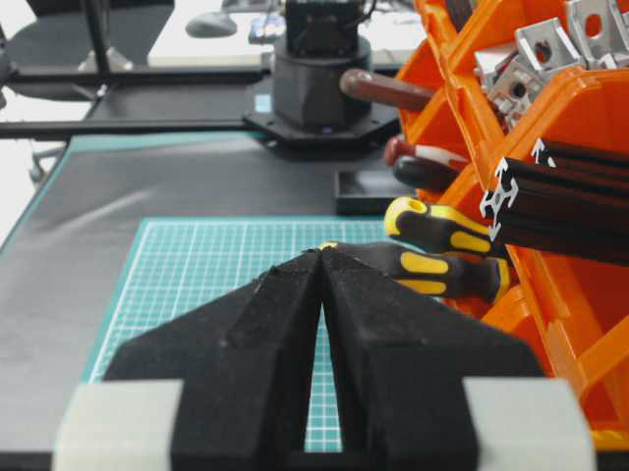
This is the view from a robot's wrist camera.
- distance from camera to point column 396, row 119 (millimeters): 767
- depth of point column 403, row 191 (millimeters): 660
- point column 385, row 351 distance to camera (millimeters): 87
- camera depth of point column 151, row 108 (millimeters): 847
- which nearer point column 459, row 319 or point column 183, row 58: point column 459, row 319
- point column 112, row 103 camera distance (millimeters): 863
- point column 183, row 58 distance from point column 385, row 351 (millimeters): 969
